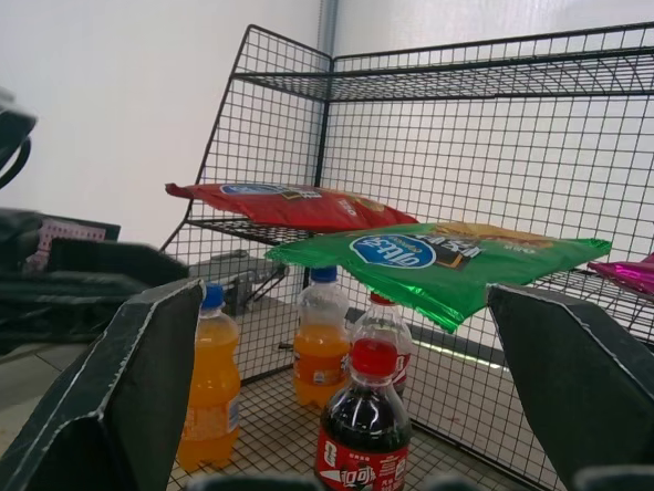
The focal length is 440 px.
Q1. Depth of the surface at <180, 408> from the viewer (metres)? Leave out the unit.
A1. 0.083

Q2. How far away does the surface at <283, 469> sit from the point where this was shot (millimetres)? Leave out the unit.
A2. 361

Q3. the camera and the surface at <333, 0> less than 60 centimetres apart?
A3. No

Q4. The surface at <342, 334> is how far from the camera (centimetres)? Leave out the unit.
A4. 44.1

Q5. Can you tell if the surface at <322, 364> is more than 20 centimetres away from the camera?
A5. Yes

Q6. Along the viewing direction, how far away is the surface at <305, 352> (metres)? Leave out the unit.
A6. 0.424

